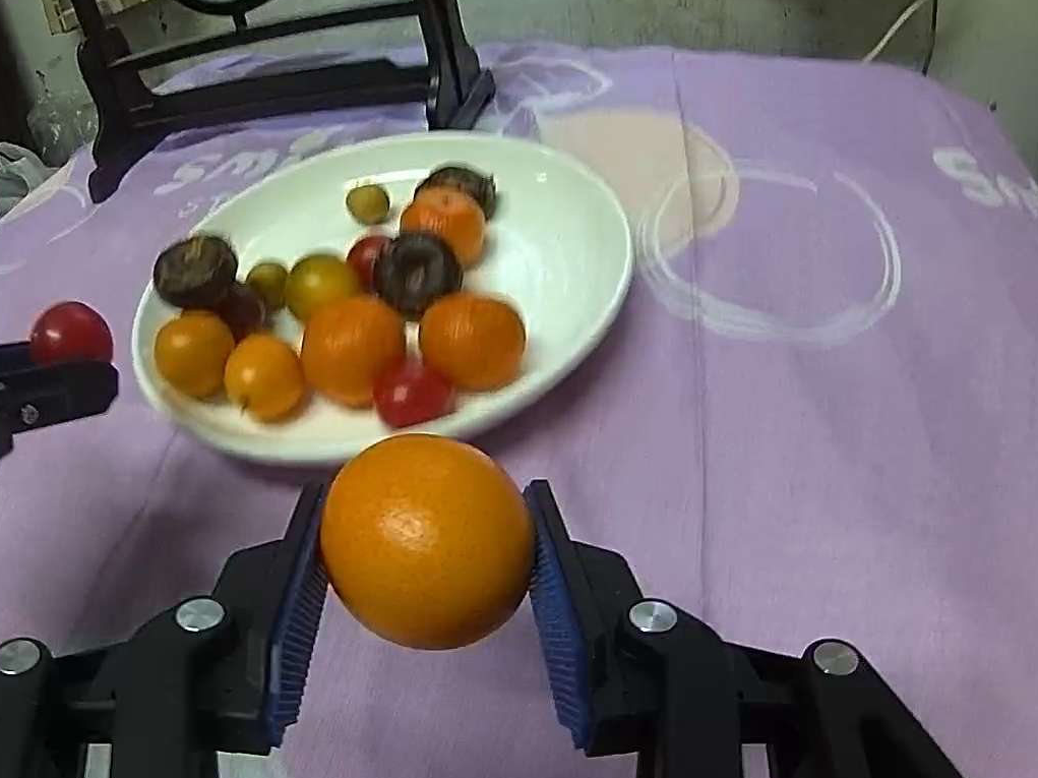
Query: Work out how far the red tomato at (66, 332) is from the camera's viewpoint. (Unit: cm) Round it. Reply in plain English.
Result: I'd estimate 18 centimetres.
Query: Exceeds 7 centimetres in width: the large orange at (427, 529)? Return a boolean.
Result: false
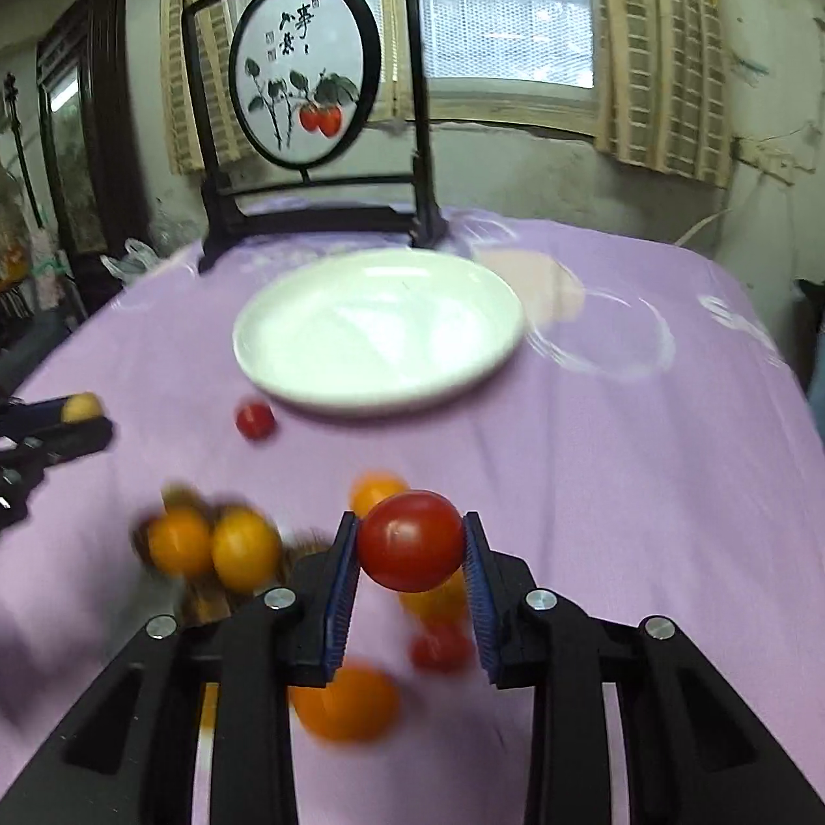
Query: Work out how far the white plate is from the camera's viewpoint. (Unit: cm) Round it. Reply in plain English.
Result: I'd estimate 37 centimetres.
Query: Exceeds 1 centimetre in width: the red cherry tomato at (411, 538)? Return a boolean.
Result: true
